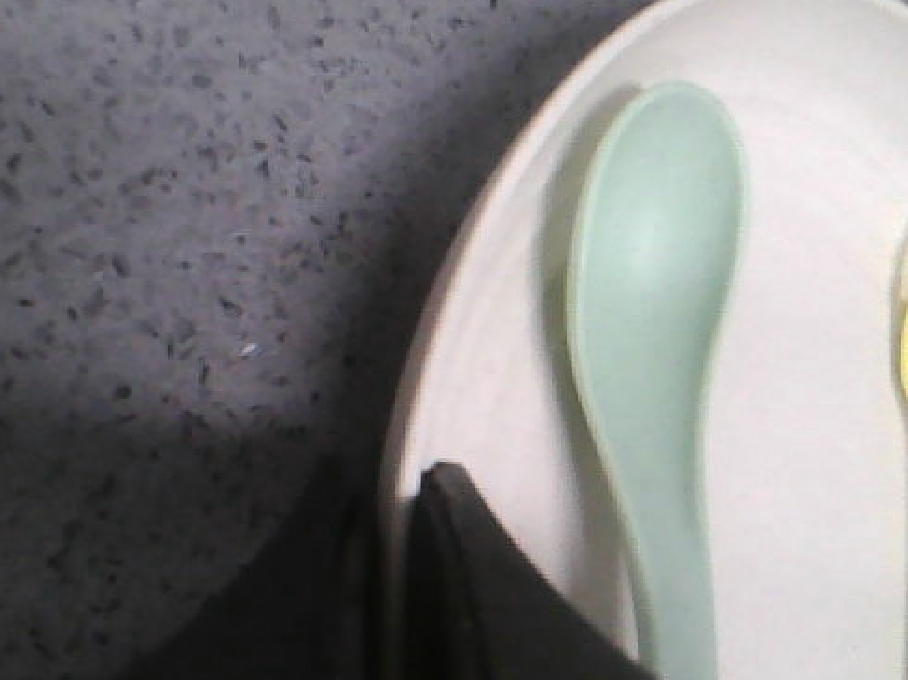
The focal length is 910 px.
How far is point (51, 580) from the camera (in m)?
0.117
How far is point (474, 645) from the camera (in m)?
0.079
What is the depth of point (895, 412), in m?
0.212
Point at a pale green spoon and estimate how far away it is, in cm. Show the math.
Pixel: (664, 190)
Opposite edges: (635, 609), (664, 85)
Size in pixels = √((664 − 635)² + (609 − 85)²) = 525 px
Actual size ≈ 9.3 cm
Depth = focal length × actual size / size in pixels = 910 × 9.3 / 525 = 16.1 cm
